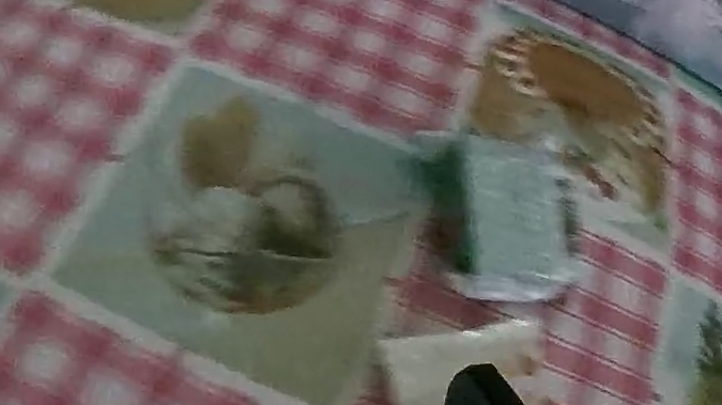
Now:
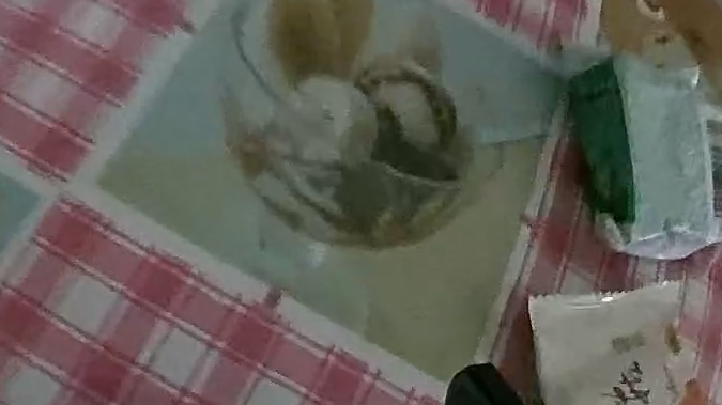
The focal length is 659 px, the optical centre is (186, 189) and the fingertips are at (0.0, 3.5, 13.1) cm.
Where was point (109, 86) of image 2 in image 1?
[60, 205]
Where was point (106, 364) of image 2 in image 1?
out of view
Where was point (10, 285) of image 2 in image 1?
out of view
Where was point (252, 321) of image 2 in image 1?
[166, 370]
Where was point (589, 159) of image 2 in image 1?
[446, 227]
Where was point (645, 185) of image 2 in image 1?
[488, 242]
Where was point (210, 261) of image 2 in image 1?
[135, 329]
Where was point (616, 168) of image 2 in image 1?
[464, 231]
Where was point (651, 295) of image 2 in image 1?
[505, 331]
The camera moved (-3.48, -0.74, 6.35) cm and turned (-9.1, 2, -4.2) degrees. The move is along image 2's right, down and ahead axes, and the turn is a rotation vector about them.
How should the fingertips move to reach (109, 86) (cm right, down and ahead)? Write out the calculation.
Match in image 1: (60, 205)
Lens distortion: small
Without the rotation = (60, 205) rotated by (9.1, -2, 4.2) degrees = (38, 89)
Disparity in x = 38 − 109 = -71 px
Pixels from centre = 38 − 186 = -148 px
Depth = (focal length × move right − pixels from centre × move ahead) / disparity = (659 × (-3.48) − (-148) × 6.35) / (-71) = (-2293.32 − (-939.8)) / (-71) = -1353.52 / (-71) = 19.1 cm
Right of the camera = (x − centre x) × depth / focal length = (109 − 186) × 19.1 / 659 = -2.2 cm
Down from the camera = (y − centre y) × depth / focal length = (86 − 189) × 19.1 / 659 = -3.0 cm
Offset = (right, down, depth) − fingertips = (-2.2, -3.0, 19.1) − (0.0, 3.5, 13.1) = (-2.2, -6.5, 6.0) cm
Is that point where the fingertips would close? no
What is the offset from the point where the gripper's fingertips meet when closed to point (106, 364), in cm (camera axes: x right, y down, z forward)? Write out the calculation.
Match in image 1: out of view, so can't triangulate
Estimated depth ≈ 15.6 cm
Right of the camera ≈ -2.0 cm
Down from the camera ≈ 4.3 cm
Offset = (right, down, depth) − fingertips = (-2.0, 4.3, 15.6) − (0.0, 3.5, 13.1) = (-2.0, 0.8, 2.5) cm
Is that point where the fingertips would close? no
